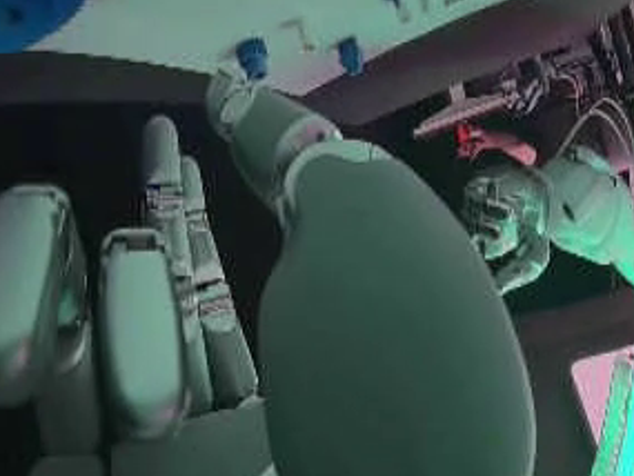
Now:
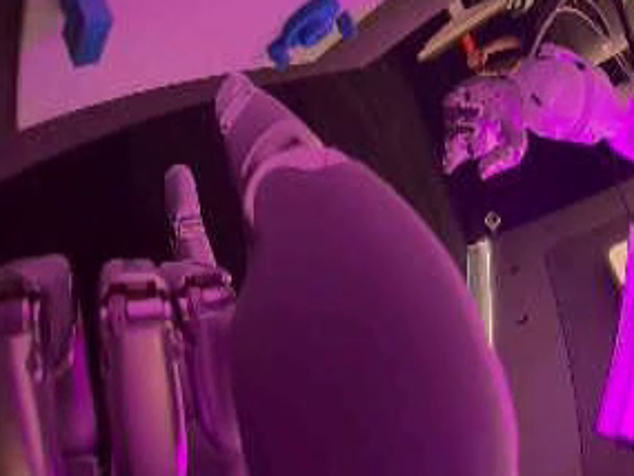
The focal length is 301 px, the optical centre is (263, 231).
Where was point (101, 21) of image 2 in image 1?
moved
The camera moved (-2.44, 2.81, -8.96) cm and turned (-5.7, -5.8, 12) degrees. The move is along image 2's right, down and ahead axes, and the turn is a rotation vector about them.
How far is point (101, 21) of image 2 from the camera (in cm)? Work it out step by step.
In image 1: it moved, so can't triangulate
Depth: about 9.0 cm
